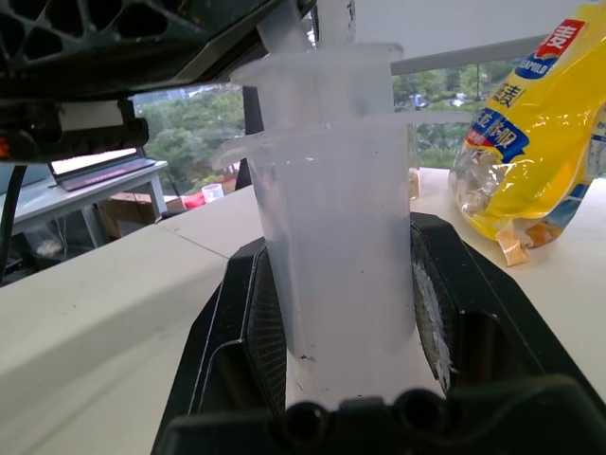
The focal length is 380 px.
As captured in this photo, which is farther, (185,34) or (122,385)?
(122,385)

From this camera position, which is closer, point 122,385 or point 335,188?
point 335,188

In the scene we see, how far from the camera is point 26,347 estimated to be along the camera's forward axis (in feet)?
0.963

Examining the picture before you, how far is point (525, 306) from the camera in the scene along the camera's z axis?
2.46 inches

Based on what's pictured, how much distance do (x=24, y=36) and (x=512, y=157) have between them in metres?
0.344

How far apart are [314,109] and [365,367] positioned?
5.8cm

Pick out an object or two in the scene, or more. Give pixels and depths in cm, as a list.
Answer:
- syringe (336,237): 7.6 cm

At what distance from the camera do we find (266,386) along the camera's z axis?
6.4 cm

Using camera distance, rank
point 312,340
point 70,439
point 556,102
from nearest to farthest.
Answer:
point 312,340
point 70,439
point 556,102

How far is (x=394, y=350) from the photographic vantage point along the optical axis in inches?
3.32

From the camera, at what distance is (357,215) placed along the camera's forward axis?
0.246ft

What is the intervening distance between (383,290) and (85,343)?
0.964 ft

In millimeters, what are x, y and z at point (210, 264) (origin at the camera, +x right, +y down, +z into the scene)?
(-96, 42, 413)

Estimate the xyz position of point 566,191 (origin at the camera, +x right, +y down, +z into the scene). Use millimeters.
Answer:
(215, -28, 295)

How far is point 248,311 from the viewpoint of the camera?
6.6 cm

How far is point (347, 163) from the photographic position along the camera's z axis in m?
0.072

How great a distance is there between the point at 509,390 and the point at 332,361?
3.8 centimetres

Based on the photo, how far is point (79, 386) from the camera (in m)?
0.251
